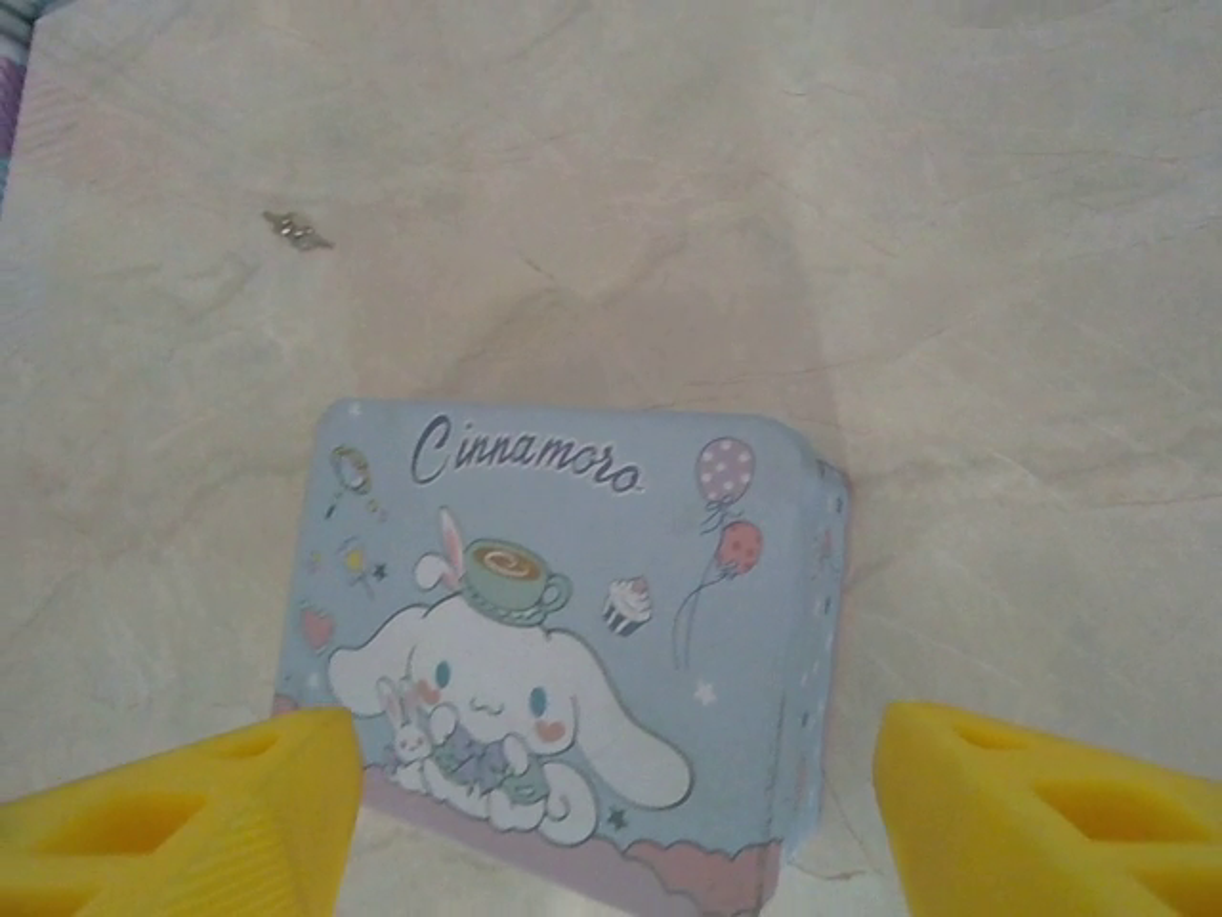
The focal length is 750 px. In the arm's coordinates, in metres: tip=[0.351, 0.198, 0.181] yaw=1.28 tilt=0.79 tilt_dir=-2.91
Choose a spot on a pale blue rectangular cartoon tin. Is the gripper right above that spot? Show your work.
Pale blue rectangular cartoon tin: pixel (566, 612)
Where the gripper would land: (802, 678)
Offset right in the picture ≈ -0.063 m
Offset up in the picture ≈ 0.017 m
Picture right, in the arm's axes = (cos(yaw), sin(yaw)) = (cos(1.28), sin(1.28)) = (0.287, 0.958)
Picture up, in the arm's axes = (-sin(yaw), cos(yaw)) = (-0.958, 0.287)
Move = offset right · picture right + offset up · picture up = -0.063 · (0.287, 0.958) + 0.017 · (-0.958, 0.287) = (-0.034, -0.055) m
New position = tip + move = (0.351, 0.198) + (-0.034, -0.055) = (0.317, 0.143) m
Length of the move = √((-0.034)² + (-0.055)²) = 0.065 m
Lined up (within 0.02 m)? 0.065 ≥ 0.02, so no
